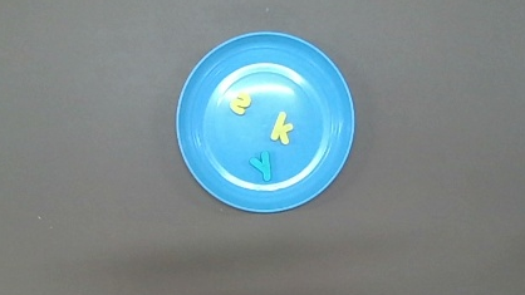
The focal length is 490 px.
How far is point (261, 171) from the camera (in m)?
0.563
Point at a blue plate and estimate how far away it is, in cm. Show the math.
Position in the image: (318, 82)
Edge pixels: (265, 33), (265, 212)
Apparent span = 212 - 33 = 179 px
Physical span ≈ 19.9 cm
Depth = focal length · physical span / apparent span = 490 · 19.9 / 179 = 54.5 cm
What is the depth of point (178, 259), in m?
0.590
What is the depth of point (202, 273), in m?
0.592
